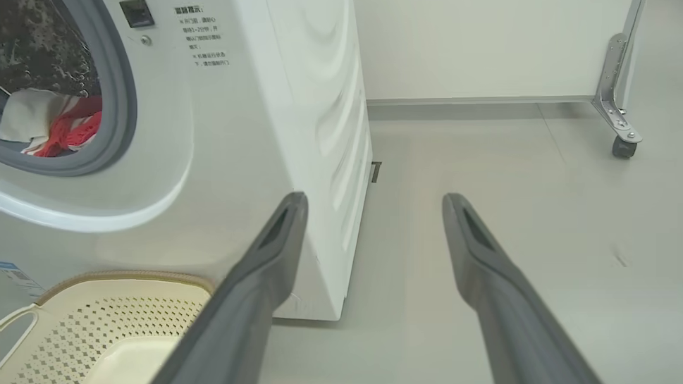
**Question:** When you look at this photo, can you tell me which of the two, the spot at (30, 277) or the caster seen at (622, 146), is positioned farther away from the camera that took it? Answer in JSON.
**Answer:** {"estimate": "caster seen at (622, 146)"}

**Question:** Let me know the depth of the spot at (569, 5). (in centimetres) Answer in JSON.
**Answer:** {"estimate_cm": 72.7}

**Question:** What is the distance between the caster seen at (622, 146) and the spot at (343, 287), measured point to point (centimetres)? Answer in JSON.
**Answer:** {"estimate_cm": 70.8}

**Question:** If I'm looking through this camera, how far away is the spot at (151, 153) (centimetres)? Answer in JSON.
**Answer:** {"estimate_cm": 38.4}

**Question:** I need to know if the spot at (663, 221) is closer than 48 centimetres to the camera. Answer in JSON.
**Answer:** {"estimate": false}

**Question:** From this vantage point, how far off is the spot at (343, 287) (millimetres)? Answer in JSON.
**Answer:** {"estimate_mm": 551}

